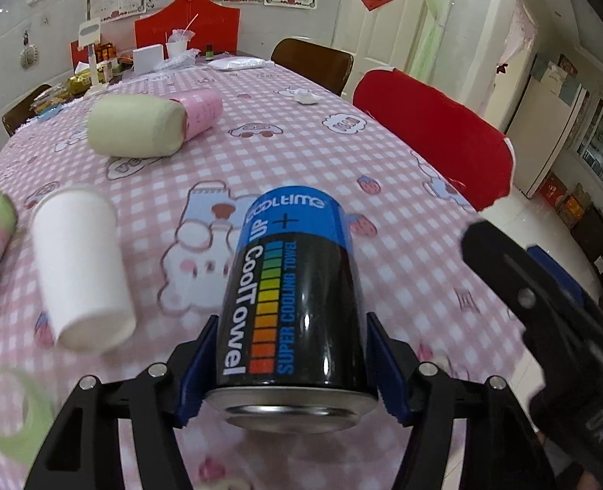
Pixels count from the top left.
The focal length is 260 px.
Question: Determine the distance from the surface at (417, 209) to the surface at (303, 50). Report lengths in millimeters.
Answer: 798 millimeters

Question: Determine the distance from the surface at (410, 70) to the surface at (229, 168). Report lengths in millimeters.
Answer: 2069 millimeters

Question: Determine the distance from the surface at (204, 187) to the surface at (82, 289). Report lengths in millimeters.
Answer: 156 millimeters

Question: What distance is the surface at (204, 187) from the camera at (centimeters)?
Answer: 22.6 centimeters

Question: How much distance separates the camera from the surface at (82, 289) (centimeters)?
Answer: 9.0 centimeters

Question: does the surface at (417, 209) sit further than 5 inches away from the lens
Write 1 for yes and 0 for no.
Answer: 1

